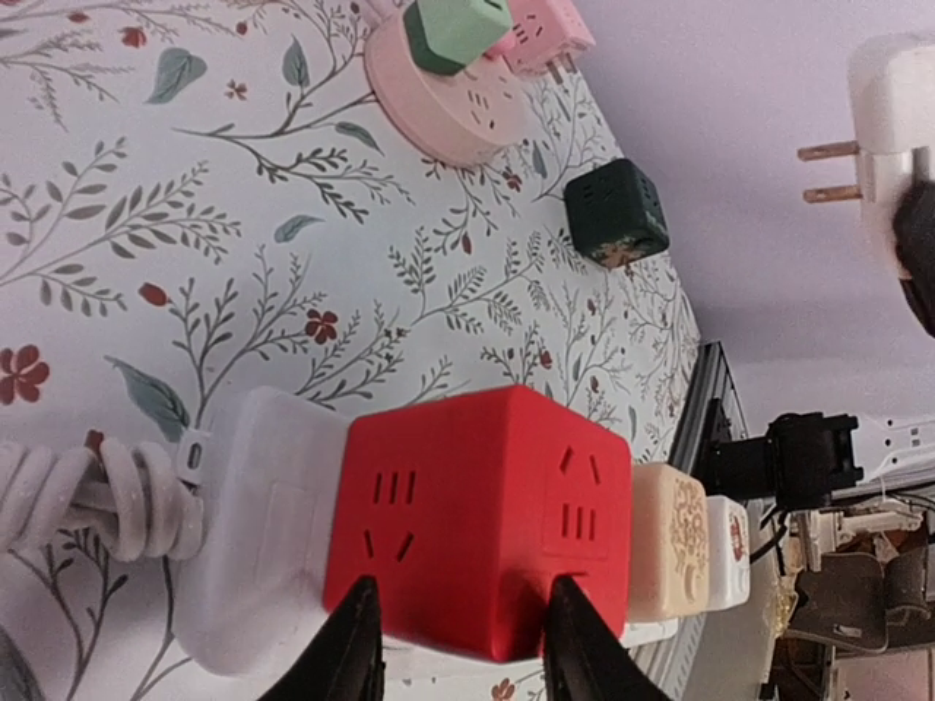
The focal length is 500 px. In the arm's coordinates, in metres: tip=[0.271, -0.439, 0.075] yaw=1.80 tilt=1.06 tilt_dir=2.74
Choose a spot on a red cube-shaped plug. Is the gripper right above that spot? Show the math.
Red cube-shaped plug: at (475, 497)
Where the gripper would land: (464, 601)
Offset right in the picture ≈ -0.001 m
Offset up in the picture ≈ 0.022 m
Picture right, in the arm's axes = (cos(yaw), sin(yaw)) = (cos(1.80), sin(1.80)) = (-0.227, 0.974)
Picture up, in the arm's axes = (-sin(yaw), cos(yaw)) = (-0.974, -0.227)
Move = offset right * picture right + offset up * picture up = -0.001 * (-0.227, 0.974) + 0.022 * (-0.974, -0.227) = (-0.021, -0.006) m
Goal = tip + move = (0.271, -0.439) + (-0.021, -0.006) = (0.250, -0.445) m
Length of the move = sqrt((-0.021)^2 + (-0.006)^2) = 0.022 m
Lined up (within 0.02 m)? 0.022 >= 0.02, so no
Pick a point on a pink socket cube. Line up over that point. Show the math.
Pink socket cube: at (550, 28)
Where the gripper would land: (464, 601)
Offset right in the picture ≈ 0.124 m
Offset up in the picture ≈ 0.344 m
Picture right, in the arm's axes = (cos(yaw), sin(yaw)) = (cos(1.80), sin(1.80)) = (-0.227, 0.974)
Picture up, in the arm's axes = (-sin(yaw), cos(yaw)) = (-0.974, -0.227)
Move = offset right * picture right + offset up * picture up = 0.124 * (-0.227, 0.974) + 0.344 * (-0.974, -0.227) = (-0.363, 0.043) m
Goal = tip + move = (0.271, -0.439) + (-0.363, 0.043) = (-0.092, -0.396) m
Length of the move = sqrt((-0.363)^2 + 0.043^2) = 0.366 m
Lined up already (within 0.02 m)? 0.366 >= 0.02, so no
